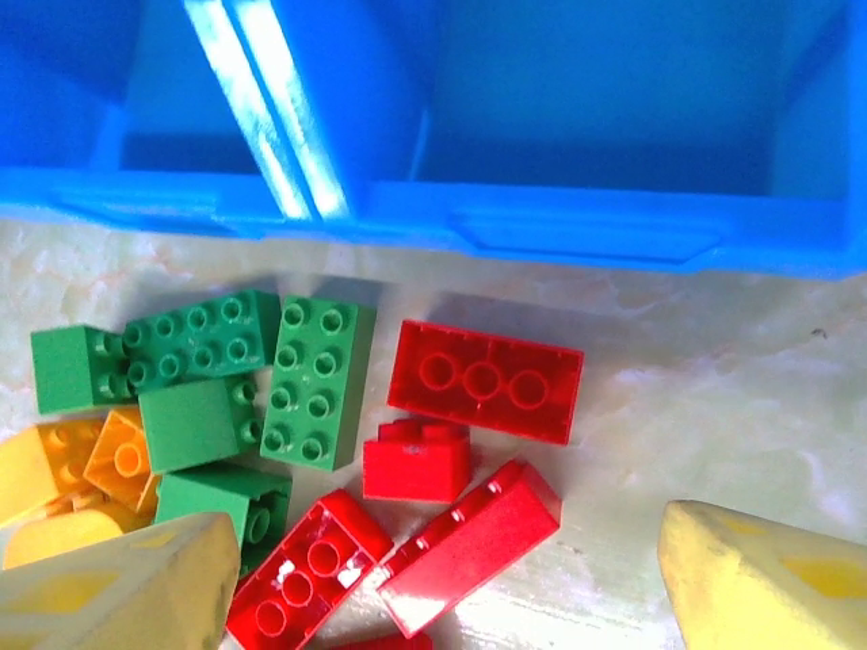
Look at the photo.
> I'm about to grab one of the legos. How wide is it? (in inches)
1.3
> If you measured one of the legos with a tape, what would you get along its longest side? (in inches)
2.5
> checking depth order, the containers or the table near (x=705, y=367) nearer the camera?
containers
> i need the depth for the legos
(in inches)
7.3
